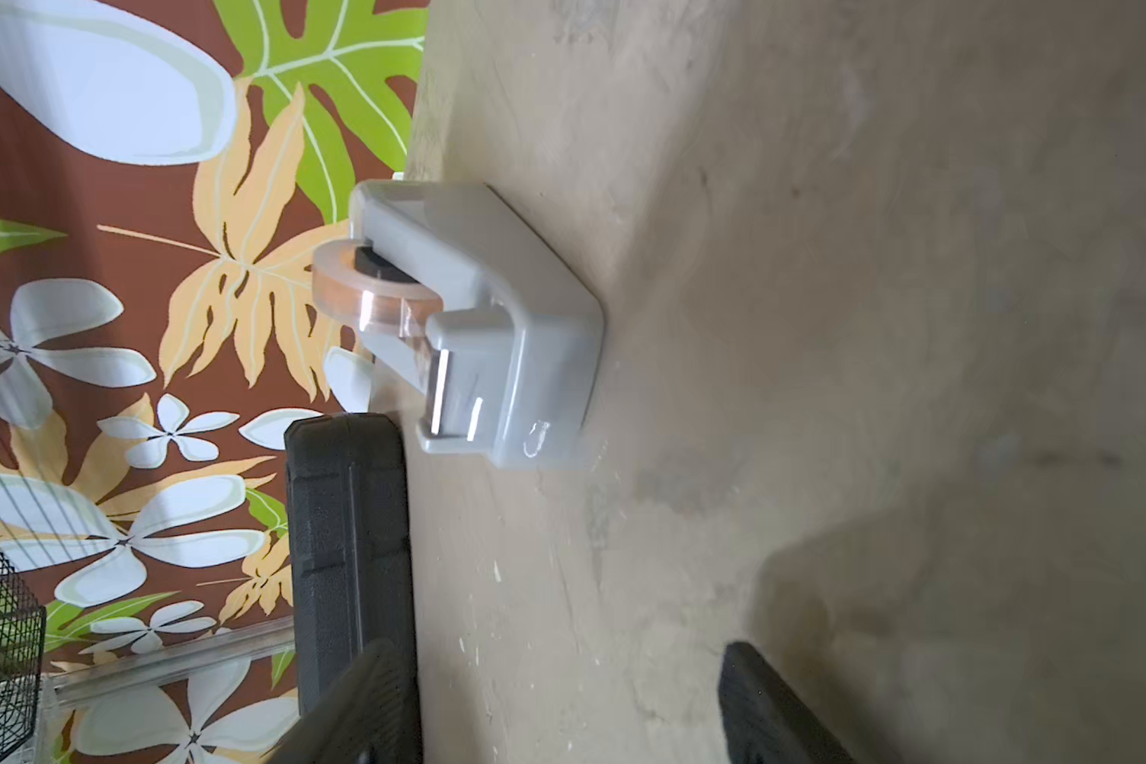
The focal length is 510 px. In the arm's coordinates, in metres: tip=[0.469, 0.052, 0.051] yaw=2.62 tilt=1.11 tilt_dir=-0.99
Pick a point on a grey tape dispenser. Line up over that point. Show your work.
Grey tape dispenser: at (485, 319)
Going straight down, the gripper lands at: (709, 621)
Error right in the picture ≈ -0.044 m
Error up in the picture ≈ 0.063 m
Picture right, in the arm's axes = (cos(yaw), sin(yaw)) = (cos(2.62), sin(2.62)) = (-0.867, 0.498)
Picture up, in the arm's axes = (-sin(yaw), cos(yaw)) = (-0.498, -0.867)
Move = error right × picture right + error up × picture up = -0.044 × (-0.867, 0.498) + 0.063 × (-0.498, -0.867) = (0.007, -0.077) m
New position = tip + move = (0.469, 0.052) + (0.007, -0.077) = (0.476, -0.025) m
Length of the move = √(0.007² + (-0.077)²) = 0.077 m
Lined up before moving (within 0.02 m)? 0.077 ≥ 0.02, so no
